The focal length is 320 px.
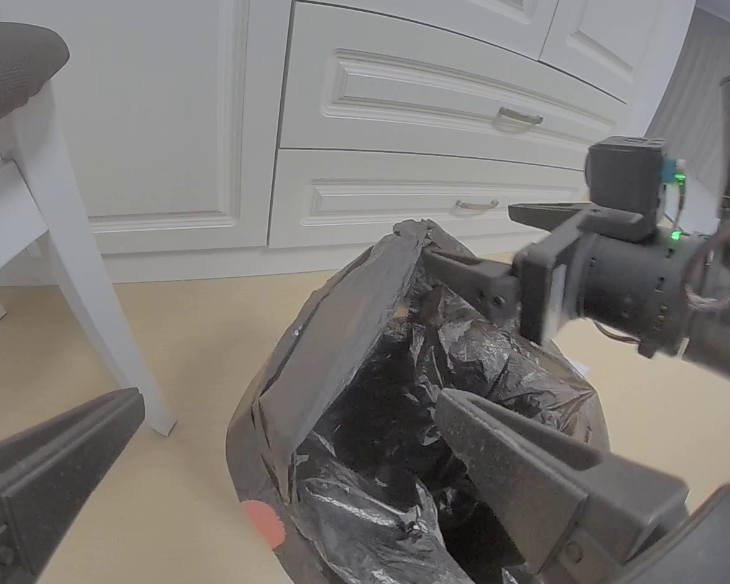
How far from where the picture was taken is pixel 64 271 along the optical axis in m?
0.126

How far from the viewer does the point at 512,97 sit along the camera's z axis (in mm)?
452

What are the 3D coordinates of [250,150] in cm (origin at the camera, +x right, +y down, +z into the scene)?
(-14.2, -18.0, 36.4)

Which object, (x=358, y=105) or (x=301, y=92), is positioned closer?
(x=301, y=92)

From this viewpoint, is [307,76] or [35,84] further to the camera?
[307,76]

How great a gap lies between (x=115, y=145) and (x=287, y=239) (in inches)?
11.65

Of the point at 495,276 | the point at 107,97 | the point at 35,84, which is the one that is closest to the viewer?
the point at 35,84

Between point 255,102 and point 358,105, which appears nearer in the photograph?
point 255,102

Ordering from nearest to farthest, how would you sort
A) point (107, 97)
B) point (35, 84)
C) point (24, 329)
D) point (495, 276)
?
point (35, 84) < point (495, 276) < point (107, 97) < point (24, 329)

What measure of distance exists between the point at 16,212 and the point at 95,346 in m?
0.143

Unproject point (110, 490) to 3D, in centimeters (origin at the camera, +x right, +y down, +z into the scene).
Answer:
(-28.7, 26.1, 28.6)

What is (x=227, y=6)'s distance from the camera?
0.224 m

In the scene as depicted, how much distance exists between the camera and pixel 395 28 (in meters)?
0.308

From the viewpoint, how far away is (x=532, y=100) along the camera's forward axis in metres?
0.470

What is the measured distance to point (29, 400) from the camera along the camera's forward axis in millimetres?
293

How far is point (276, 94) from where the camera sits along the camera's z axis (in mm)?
322

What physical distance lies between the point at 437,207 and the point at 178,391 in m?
0.526

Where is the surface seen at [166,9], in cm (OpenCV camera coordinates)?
(-18.4, -27.8, 19.9)

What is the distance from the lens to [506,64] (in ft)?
1.311

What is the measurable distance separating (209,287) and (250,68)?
37.1 cm

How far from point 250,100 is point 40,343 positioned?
493 mm

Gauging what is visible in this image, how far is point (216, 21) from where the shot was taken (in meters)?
0.231

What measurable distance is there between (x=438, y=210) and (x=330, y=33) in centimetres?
37.8
